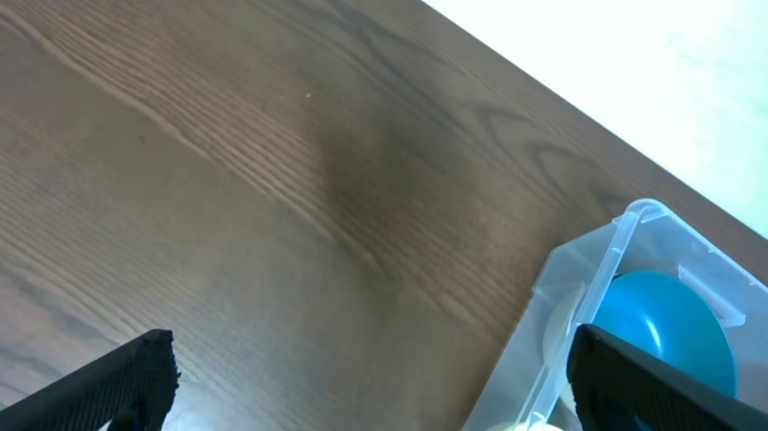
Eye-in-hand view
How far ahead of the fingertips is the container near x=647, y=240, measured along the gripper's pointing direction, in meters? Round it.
Approximately 0.28 m.
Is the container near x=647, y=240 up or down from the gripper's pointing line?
Down.
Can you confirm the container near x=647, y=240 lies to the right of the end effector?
Yep
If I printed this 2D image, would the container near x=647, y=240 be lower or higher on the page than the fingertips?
Higher.
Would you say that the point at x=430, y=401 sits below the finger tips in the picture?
Yep.
